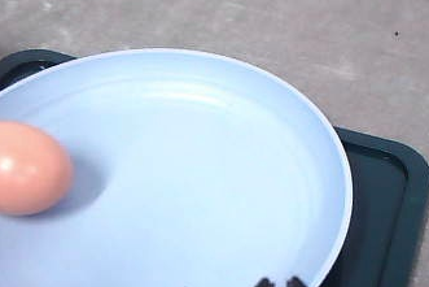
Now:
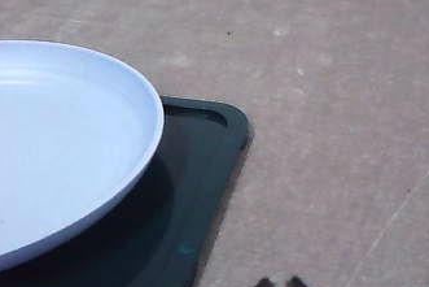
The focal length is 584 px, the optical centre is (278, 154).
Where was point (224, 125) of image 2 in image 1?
[404, 175]
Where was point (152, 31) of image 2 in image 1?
[312, 26]
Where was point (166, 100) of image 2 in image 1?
[338, 132]
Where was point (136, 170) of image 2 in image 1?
[331, 259]
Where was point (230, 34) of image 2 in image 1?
[398, 35]
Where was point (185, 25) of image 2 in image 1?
[348, 18]
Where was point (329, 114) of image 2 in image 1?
out of view
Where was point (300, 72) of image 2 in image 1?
out of view
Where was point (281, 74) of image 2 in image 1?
out of view
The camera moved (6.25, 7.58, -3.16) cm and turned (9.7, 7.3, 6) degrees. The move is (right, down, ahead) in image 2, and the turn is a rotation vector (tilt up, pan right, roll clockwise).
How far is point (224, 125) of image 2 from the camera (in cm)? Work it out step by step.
Same point in image 1: (404, 175)
Lens distortion: small
With the camera's turn undone = (404, 175) rotated by (-9.7, -7.3, -6) degrees = (336, 265)
Shift in y = 265 - 125 = 140 px
Pixels from centre = 265 - 154 = 111 px
Depth = (focal length * move down - pixels from centre * move ahead) / shift = (584 * 7.58 - 111 * (-3.16)) / 140 = (4426.72 - (-350.76)) / 140 = 4777.48 / 140 = 34.1 cm
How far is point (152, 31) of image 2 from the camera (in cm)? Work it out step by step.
Same point in image 1: (312, 26)
Lens distortion: small
With the camera's turn undone = (312, 26) rotated by (-9.7, -7.3, -6) degrees = (229, 128)
Shift in y = 128 - 31 = 97 px
Pixels from centre = 128 - 154 = -26 px
Depth = (focal length * move down - pixels from centre * move ahead) / shift = (584 * 7.58 - (-26) * (-3.16)) / 97 = (4426.72 - 82.16) / 97 = 4344.56 / 97 = 44.8 cm
